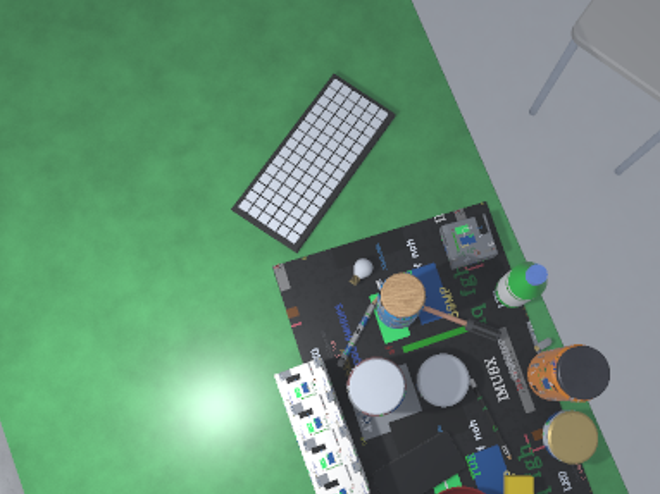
Pixel (414, 386) — depth? -> ~0.896 metres
Which one is more in the foreground, pixel (285, 142) or the can at pixel (442, 381)? -> The can at pixel (442, 381)
What is the distance between the can at pixel (442, 381) and the jar at pixel (376, 386), measured point to point? -> ~0.146 metres
Is the jar at pixel (376, 386) more remote from the camera than pixel (440, 33)? Answer yes or no. -> No
Estimate how far from the lens pixel (471, 384) is. -> ~0.886 metres
For this image, determine the depth of pixel (352, 143). -> ~0.992 metres
Does pixel (392, 281) appear closer to the camera than pixel (326, 150) in this picture? Answer yes or no. -> Yes
